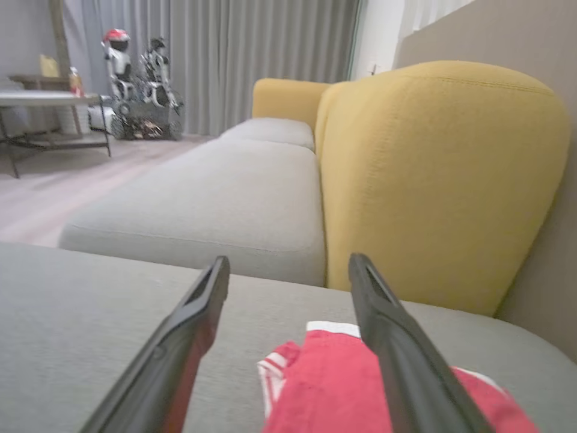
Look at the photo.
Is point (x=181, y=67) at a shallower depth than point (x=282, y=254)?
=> no
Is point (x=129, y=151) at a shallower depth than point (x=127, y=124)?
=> yes
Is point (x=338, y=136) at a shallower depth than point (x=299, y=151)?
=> yes
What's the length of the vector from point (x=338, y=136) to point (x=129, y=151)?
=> Close to 2.37 m.
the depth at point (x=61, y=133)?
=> Somewhere near 2.92 m.
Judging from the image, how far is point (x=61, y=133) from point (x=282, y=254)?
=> roughly 3.36 m
